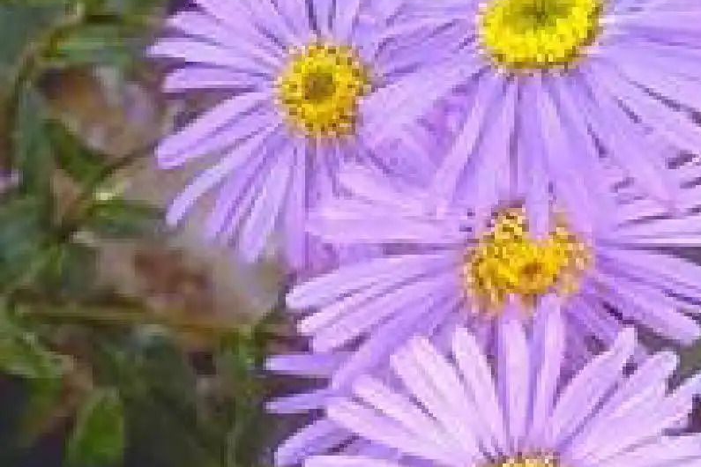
What is the depth value of the yellow flower center seen at (522, 262) (mm)? Number only.
362

How far away from the viewer does pixel (334, 11) sit (mm)? Number only.
381

Pixel (341, 93) further away than pixel (206, 272)? (yes/no)
No

What's the camera's distance to the yellow disc floret seen at (540, 18) (mm)? Number only.
363

What depth does the camera see pixel (323, 78) at (mm)? Number only.
376

How far is the yellow disc floret seen at (540, 18) away from the yellow flower center seen at (522, 262) (mm)? Number only.
22

